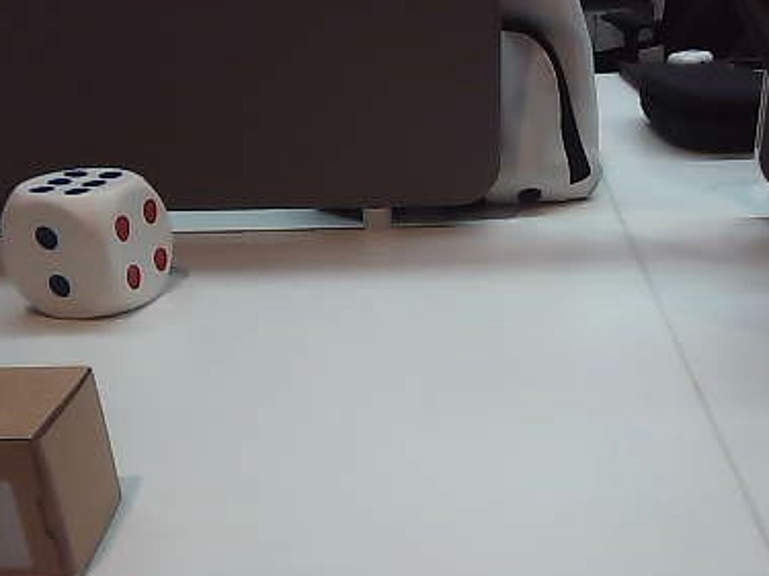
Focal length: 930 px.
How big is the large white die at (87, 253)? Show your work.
Physical size: about 10.5 cm
Edge pixels: (87, 167), (87, 316)
Size in the image = 316 - 167 = 149 px
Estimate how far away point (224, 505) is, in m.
0.420
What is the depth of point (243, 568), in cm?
37.9
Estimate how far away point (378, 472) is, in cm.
44.0
